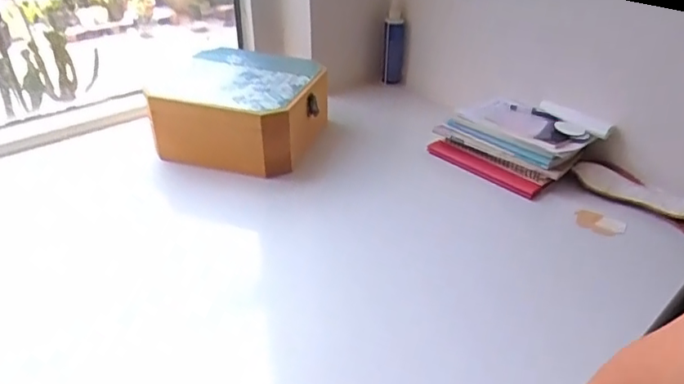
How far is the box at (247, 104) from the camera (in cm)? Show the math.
Edges: (144, 93), (328, 120)
Actual size ≈ 30.4 cm
Size in pixels = sqrt((328 - 144)^2 + (120 - 93)^2) = 186 px
Focal length ≈ 560 px
Depth = focal length * actual size / size in pixels = 560 * 30.4 / 186 = 91.5 cm
